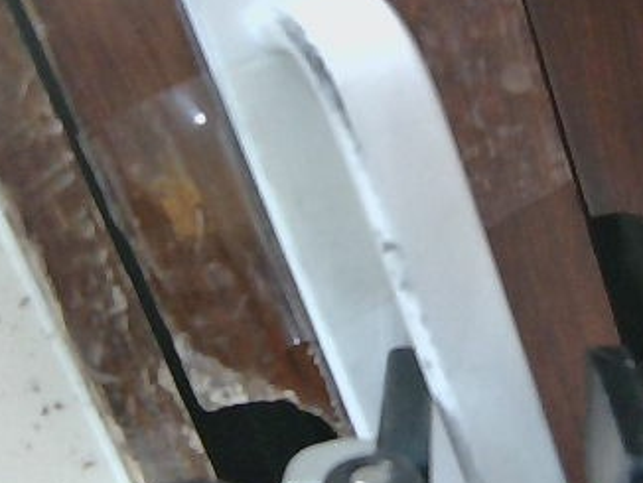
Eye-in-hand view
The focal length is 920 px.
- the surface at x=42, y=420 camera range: 6.2 in
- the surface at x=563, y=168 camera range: 6.7 in
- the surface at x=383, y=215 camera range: 5.0 in
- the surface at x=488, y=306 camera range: 5.3 in
